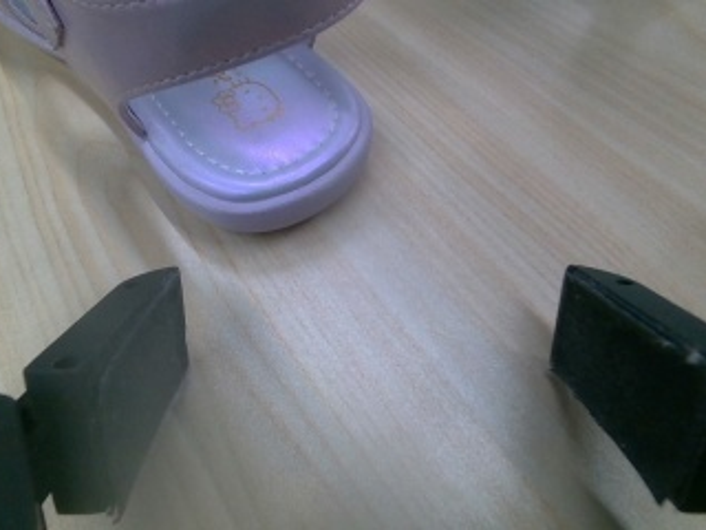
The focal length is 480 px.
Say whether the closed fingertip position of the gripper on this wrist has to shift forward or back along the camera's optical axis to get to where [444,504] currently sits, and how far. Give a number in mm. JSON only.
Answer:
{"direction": "back", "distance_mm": 22}

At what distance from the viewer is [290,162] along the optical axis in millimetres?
108

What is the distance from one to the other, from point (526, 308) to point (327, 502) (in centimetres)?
6.0

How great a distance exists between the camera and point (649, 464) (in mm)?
66

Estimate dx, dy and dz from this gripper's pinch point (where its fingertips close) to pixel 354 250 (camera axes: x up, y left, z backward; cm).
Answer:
(1.0, 0.3, -0.4)

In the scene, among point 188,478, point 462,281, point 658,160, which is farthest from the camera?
point 658,160

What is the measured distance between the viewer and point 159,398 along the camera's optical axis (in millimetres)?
79

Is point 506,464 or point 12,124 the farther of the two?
point 12,124

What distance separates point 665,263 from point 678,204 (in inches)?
0.78

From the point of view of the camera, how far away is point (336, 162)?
0.362 ft

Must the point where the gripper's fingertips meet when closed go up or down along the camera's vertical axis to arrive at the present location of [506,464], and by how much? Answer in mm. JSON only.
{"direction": "down", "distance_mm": 32}

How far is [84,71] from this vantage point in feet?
0.31

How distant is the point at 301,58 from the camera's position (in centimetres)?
12.5

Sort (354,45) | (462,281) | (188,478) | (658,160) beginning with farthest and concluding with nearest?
(354,45), (658,160), (462,281), (188,478)

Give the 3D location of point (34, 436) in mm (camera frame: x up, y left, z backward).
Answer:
(-22, 41, -58)

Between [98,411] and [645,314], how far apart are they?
0.07 m

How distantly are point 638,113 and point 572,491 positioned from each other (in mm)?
108

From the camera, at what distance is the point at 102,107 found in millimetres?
138

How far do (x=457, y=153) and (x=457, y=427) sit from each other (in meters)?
0.07

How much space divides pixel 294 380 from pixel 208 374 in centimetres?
1.9

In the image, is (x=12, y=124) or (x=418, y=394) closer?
(x=418, y=394)

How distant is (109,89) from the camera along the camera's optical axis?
3.63 inches

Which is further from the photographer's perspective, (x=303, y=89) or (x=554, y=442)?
(x=303, y=89)

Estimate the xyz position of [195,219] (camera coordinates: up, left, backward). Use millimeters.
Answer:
(11, 40, -120)

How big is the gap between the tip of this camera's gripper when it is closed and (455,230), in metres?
0.03

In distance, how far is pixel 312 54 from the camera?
0.13 metres

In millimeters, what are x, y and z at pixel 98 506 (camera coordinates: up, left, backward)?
(-33, 35, -63)
